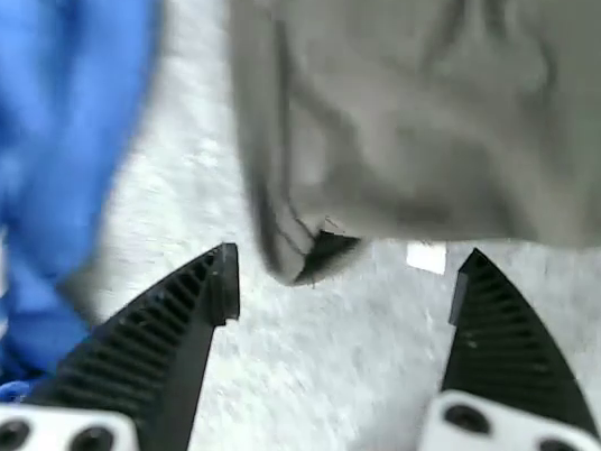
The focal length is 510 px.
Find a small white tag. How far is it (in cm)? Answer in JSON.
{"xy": [426, 257], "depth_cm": 21.8}
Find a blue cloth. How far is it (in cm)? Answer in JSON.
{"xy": [33, 49], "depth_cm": 13.6}
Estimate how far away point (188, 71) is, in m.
0.18
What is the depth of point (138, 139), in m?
0.19
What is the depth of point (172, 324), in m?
0.10
